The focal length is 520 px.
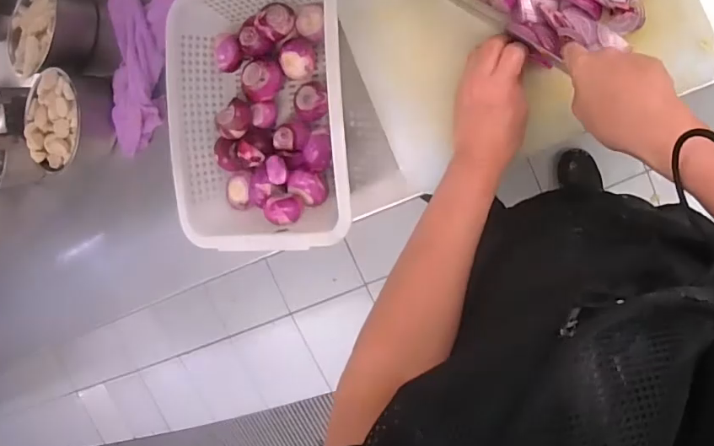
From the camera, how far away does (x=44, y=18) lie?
0.666m

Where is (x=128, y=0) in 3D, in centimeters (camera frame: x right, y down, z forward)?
(-37.1, -32.0, 68.9)

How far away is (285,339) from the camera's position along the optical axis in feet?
5.545

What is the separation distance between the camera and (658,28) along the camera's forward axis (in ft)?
1.498

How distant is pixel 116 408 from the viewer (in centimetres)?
207.4

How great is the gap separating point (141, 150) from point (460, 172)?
50.0 centimetres

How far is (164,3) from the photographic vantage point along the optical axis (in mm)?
668

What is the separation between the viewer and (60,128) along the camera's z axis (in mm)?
663

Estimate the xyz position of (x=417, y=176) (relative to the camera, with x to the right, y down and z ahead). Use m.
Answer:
(0.070, -0.053, 0.595)

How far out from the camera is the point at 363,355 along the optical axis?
0.418 metres

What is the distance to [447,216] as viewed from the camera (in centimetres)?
49.2

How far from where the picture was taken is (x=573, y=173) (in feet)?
4.039

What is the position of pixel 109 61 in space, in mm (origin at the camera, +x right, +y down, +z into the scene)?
(-423, -247, 757)

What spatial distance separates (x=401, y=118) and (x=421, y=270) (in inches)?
7.83
